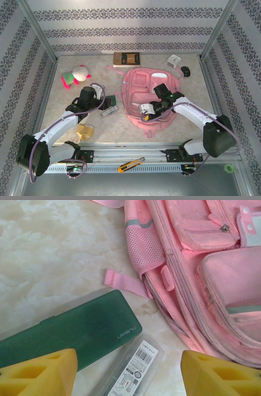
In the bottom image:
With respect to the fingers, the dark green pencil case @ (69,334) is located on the left.
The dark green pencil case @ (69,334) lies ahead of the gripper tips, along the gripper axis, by 0.081 metres.
